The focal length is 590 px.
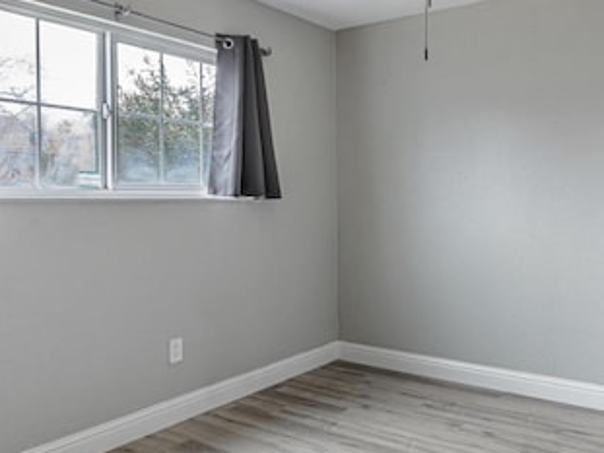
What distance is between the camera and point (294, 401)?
3447 millimetres

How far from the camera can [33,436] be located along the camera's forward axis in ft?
8.72

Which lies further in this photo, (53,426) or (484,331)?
(484,331)

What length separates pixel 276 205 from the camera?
373 centimetres

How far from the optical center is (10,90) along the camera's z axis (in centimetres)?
256

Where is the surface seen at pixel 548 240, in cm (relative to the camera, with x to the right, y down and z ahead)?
(140, 8, 322)

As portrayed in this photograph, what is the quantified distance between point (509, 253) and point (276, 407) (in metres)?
1.59

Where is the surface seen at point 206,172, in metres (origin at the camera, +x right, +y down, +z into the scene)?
(-0.51, -0.31, 3.36)

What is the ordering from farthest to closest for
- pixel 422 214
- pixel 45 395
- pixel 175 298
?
pixel 422 214 > pixel 175 298 > pixel 45 395

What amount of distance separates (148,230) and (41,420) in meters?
0.93

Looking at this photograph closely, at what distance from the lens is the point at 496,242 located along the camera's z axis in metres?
3.43

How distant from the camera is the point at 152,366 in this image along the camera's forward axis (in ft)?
10.1

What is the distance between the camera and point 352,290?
4.15 m

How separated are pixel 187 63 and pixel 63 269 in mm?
1264

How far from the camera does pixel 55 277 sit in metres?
2.69

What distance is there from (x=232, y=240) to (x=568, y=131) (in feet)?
6.53

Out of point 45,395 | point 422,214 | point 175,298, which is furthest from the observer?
point 422,214

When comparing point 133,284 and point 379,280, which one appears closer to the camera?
point 133,284

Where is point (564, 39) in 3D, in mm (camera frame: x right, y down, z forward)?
(1462, -1040, 3104)

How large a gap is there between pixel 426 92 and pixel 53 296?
7.85ft

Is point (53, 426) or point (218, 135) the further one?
point (218, 135)

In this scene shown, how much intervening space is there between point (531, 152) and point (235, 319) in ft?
6.40

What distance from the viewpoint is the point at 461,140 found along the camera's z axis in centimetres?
355
